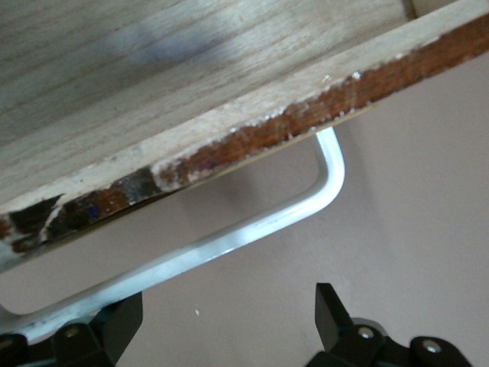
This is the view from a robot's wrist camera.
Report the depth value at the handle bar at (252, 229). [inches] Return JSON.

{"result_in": 5.0}

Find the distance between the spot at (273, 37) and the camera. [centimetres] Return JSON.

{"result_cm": 15.4}

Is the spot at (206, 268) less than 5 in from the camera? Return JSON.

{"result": false}

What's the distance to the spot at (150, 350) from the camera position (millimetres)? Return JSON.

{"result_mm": 278}

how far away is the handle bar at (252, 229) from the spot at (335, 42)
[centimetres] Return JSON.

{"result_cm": 10.7}

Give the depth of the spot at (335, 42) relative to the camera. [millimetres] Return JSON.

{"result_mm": 154}

